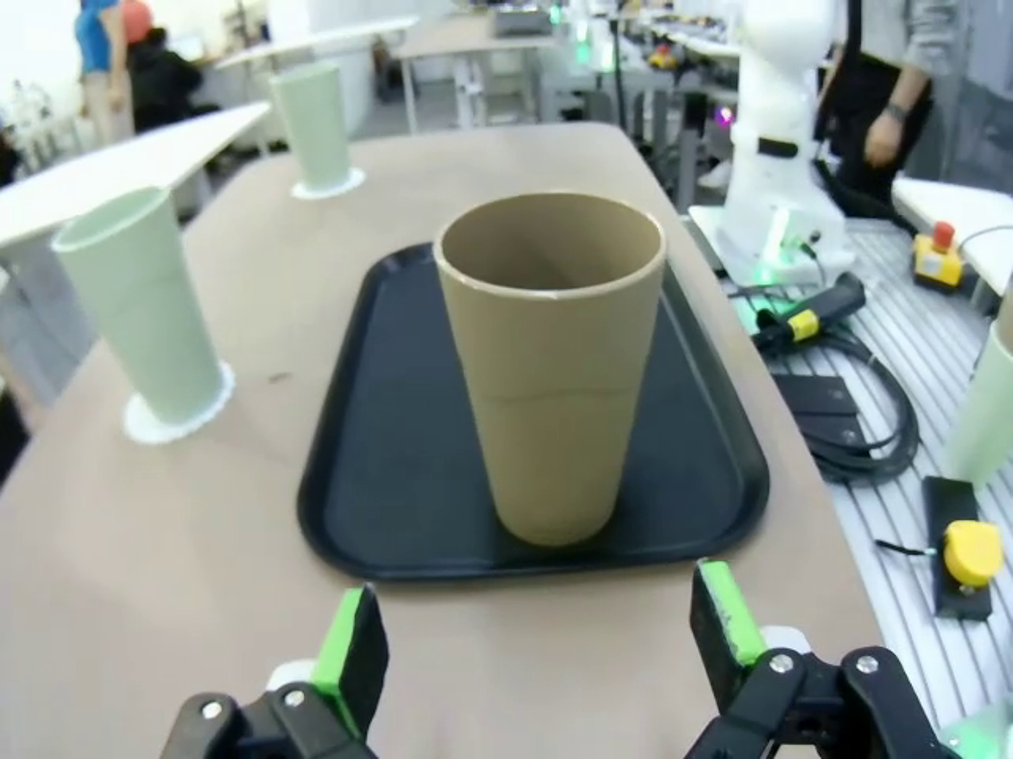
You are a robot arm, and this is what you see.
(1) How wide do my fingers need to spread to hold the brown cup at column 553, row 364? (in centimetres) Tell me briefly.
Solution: Looks like 7.4 centimetres.
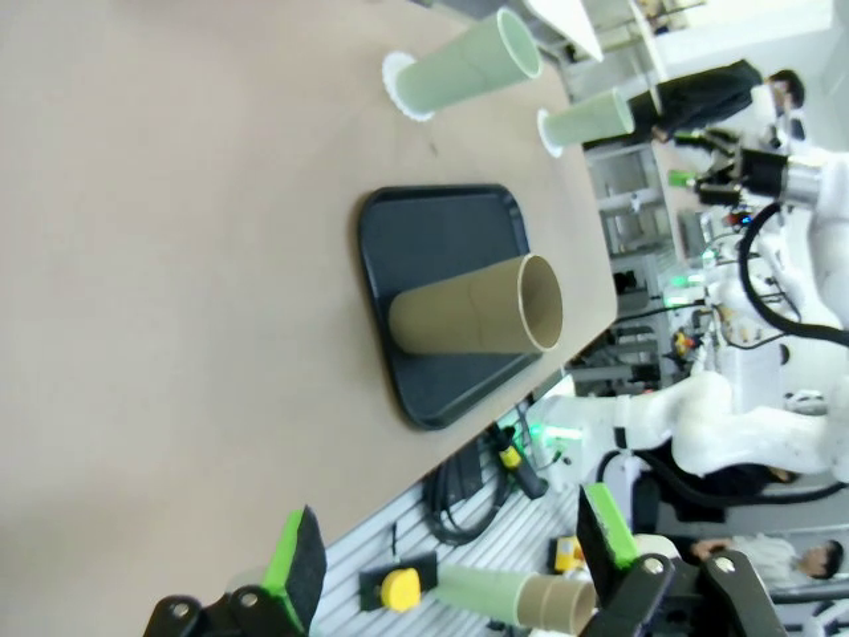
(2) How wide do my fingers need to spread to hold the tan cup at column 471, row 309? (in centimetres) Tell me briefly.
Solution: Looks like 7.4 centimetres.
